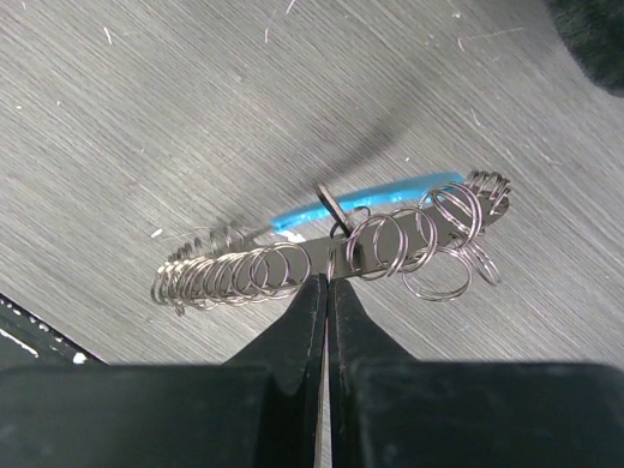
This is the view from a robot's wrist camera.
Where along the depth axis is the surface at (516,466), counting from the camera in centimetres?
~3.0cm
Find the depth of the surface at (169,25). Report lengths in centimetres.
~29.0cm
how far away is the surface at (267,333) from the camera in this shot
Report lengths in centimetres.
~9.6cm
Camera-to-surface at (589,247) range in centimetres?
~33.7cm
